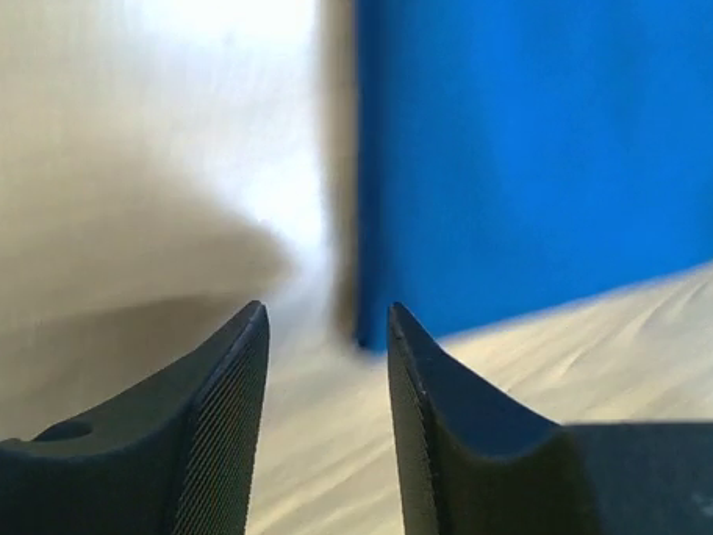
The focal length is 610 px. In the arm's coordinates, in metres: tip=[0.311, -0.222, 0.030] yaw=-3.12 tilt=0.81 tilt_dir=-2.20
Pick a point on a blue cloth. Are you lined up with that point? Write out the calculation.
Blue cloth: at (584, 27)
Spot straight below the gripper: (287, 293)
Error right in the image ~ 0.101 m
Error up in the image ~ 0.071 m
Image right, in the arm's axes = (cos(yaw), sin(yaw)) = (cos(-3.12), sin(-3.12)) = (-1.000, -0.022)
Image up, in the arm's axes = (-sin(yaw), cos(yaw)) = (0.022, -1.000)
Move = error right * image right + error up * image up = 0.101 * (-1.000, -0.022) + 0.071 * (0.022, -1.000) = (-0.099, -0.073) m
Goal = tip + move = (0.311, -0.222) + (-0.099, -0.073) = (0.212, -0.295) m
Distance to move = sqrt((-0.099)**2 + (-0.073)**2) = 0.123 m
Lined up (within 0.02 m)? 0.123 >= 0.02, so no
